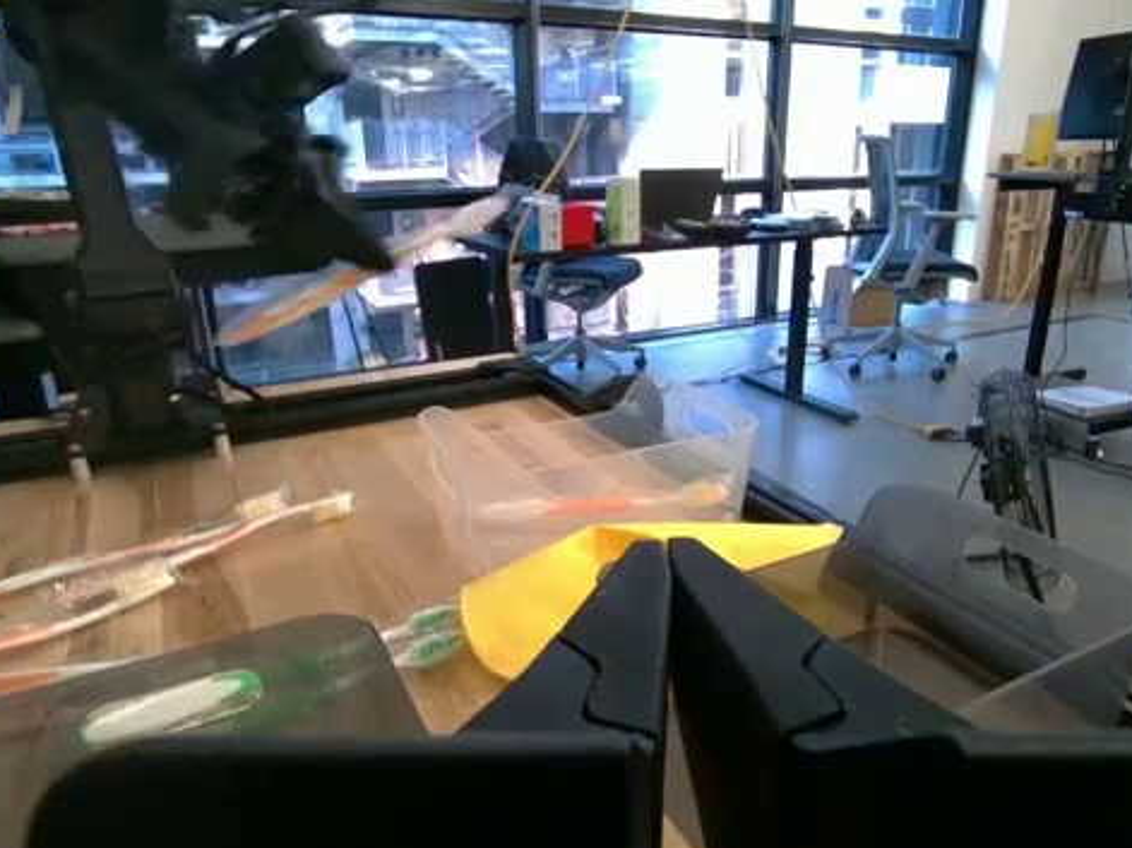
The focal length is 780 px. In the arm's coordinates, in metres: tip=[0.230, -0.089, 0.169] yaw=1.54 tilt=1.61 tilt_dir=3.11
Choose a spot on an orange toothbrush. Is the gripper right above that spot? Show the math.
Orange toothbrush: at (592, 503)
Spot straight below the gripper: below the image
Gap right in the image ≈ -0.020 m
Gap up in the image ≈ 0.387 m
Image right, in the arm's axes = (cos(yaw), sin(yaw)) = (cos(1.54), sin(1.54)) = (0.031, 1.000)
Image up, in the arm's axes = (-sin(yaw), cos(yaw)) = (-1.000, 0.031)
Move = gap right × image right + gap up × image up = -0.020 × (0.031, 1.000) + 0.387 × (-1.000, 0.031) = (-0.388, -0.008) m
New position = tip + move = (0.230, -0.089) + (-0.388, -0.008) = (-0.158, -0.097) m
Length of the move = √((-0.388)² + (-0.008)²) = 0.388 m
Lined up (within 0.02 m)? 0.388 ≥ 0.02, so no
